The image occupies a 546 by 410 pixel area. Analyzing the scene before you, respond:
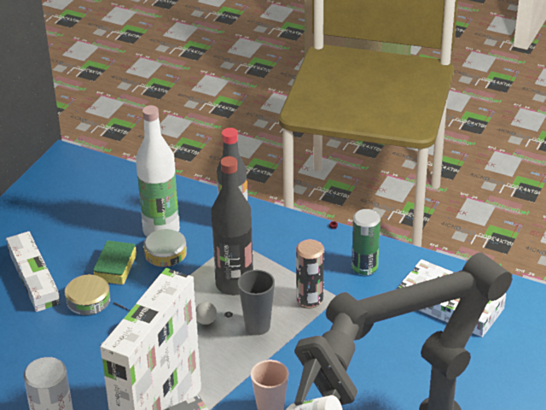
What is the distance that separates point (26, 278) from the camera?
2.586 metres

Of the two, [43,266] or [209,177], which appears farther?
[209,177]

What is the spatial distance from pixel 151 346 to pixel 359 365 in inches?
18.38

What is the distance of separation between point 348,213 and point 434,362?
1.866 metres

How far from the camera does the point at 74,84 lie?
462.5cm

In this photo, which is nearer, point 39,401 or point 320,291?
point 39,401

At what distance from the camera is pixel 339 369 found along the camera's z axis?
2106mm

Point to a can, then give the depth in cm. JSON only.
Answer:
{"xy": [47, 385], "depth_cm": 227.0}

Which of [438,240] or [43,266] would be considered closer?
[43,266]

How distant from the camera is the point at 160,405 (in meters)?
2.254

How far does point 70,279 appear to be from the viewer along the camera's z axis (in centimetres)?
263.8

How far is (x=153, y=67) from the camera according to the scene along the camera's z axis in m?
4.705

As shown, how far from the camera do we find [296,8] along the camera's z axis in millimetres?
4998

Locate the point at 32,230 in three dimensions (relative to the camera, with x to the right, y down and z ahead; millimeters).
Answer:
(-501, 53, 2759)

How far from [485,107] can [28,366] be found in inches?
99.84

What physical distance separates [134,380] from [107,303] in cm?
46.3

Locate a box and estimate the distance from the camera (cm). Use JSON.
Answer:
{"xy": [32, 272], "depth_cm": 259.9}

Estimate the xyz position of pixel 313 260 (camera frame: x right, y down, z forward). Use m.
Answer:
(0.076, 0.103, 2.481)

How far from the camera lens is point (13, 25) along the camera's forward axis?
8.911ft
